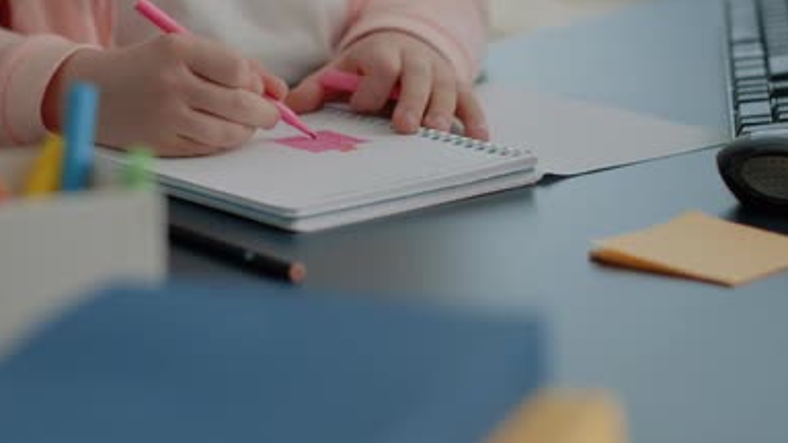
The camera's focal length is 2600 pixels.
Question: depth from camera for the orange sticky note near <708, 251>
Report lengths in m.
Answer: 1.15 m, roughly.

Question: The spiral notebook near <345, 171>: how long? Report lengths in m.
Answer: Best guess, 0.20 m.

